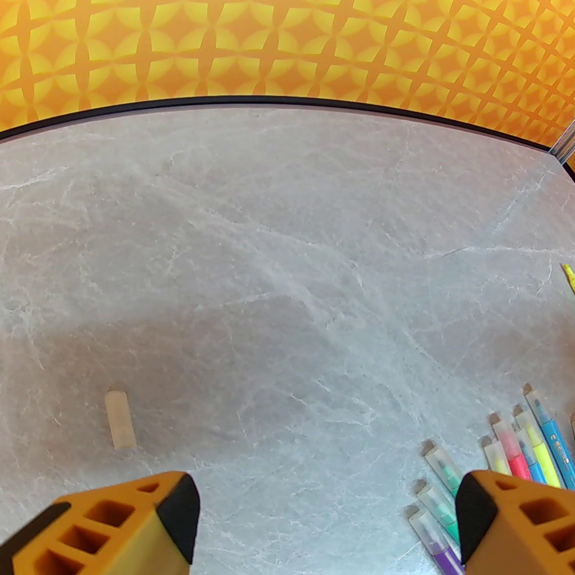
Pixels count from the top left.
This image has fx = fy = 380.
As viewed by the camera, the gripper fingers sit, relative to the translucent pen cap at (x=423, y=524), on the left.
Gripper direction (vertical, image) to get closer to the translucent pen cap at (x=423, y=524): down.
